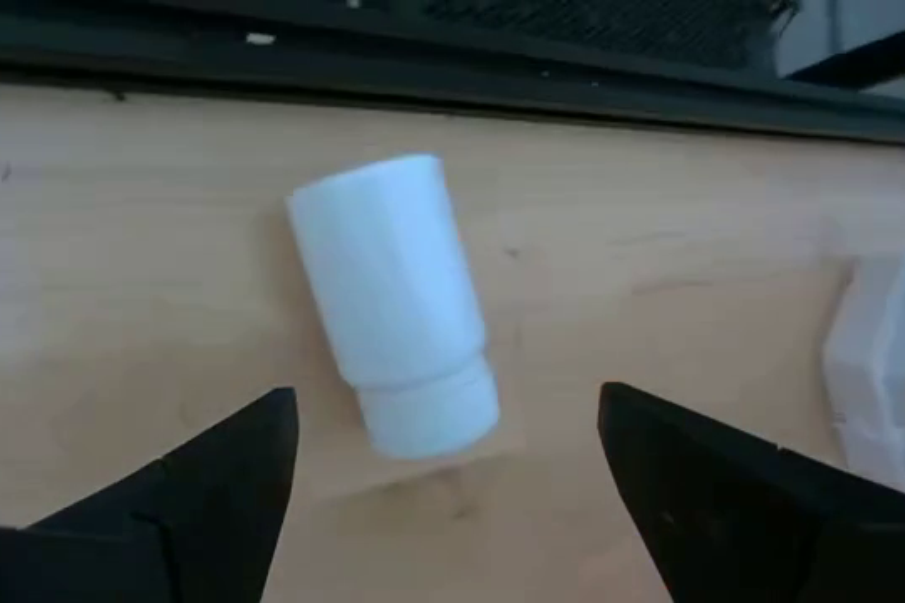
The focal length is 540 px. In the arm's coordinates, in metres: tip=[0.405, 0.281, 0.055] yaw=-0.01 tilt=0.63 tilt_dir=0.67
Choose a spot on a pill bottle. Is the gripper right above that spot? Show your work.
Pill bottle: pixel (394, 302)
Where the gripper would land: (375, 385)
Gap right in the picture ~ 0.002 m
Gap up in the picture ~ 0.021 m
Picture right, in the arm's axes = (cos(yaw), sin(yaw)) = (cos(-0.01), sin(-0.01)) = (1.000, -0.010)
Picture up, in the arm's axes = (-sin(yaw), cos(yaw)) = (0.010, 1.000)
Move = gap right * picture right + gap up * picture up = 0.002 * (1.000, -0.010) + 0.021 * (0.010, 1.000) = (0.002, 0.021) m
Target = tip + move = (0.405, 0.281) + (0.002, 0.021) = (0.407, 0.302) m
Length of the move = sqrt(0.002**2 + 0.021**2) = 0.021 m
Lined up (within 0.02 m)? 0.021 >= 0.02, so no
